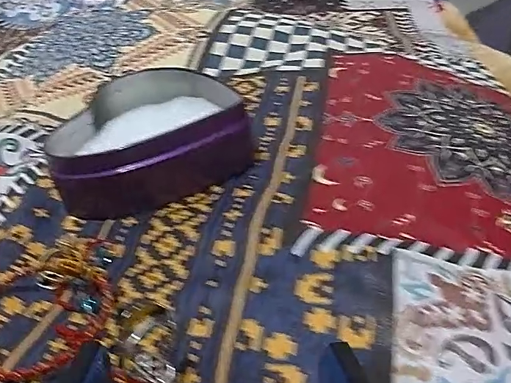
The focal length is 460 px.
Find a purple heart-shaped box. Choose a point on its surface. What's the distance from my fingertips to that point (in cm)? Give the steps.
Where the fingertips would meet: pixel (212, 365), depth: about 12.9 cm
Purple heart-shaped box: pixel (140, 177), depth: about 19.5 cm
Ahead = object depth - fingertip depth = 19.5 - 12.9 = 6.6 cm
Right of the fingertips: about -3.1 cm
Down from the fingertips: about -6.4 cm
Distance = sqrt(ahead^2 + right^2 + down^2) = sqrt(6.6^2 + (-3.1)^2 + (-6.4)^2) = 9.7 cm
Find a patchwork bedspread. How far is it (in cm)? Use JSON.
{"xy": [409, 217], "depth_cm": 16.9}
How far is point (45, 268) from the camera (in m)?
0.19
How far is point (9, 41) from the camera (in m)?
0.53
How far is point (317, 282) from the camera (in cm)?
15.0
